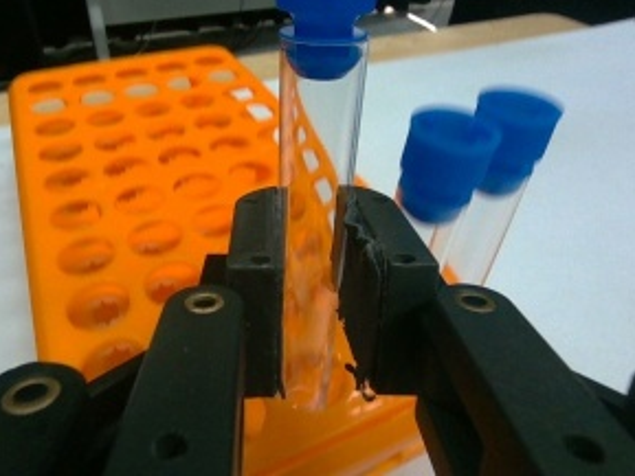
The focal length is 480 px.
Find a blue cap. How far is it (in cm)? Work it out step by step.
Position in the image: (451, 141)
Endpoints: (404, 146), (477, 182)
Span in pixels = sqrt((477 - 404)**2 + (182 - 146)**2) = 81 px
Actual span ~ 1.5 cm
Depth = focal length * actual span / span in pixels = 480 * 1.5 / 81 = 8.9 cm
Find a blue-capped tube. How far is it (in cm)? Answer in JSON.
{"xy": [524, 110], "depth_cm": 9.6}
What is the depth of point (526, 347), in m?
0.062
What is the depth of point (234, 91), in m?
0.254
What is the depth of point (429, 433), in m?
0.073
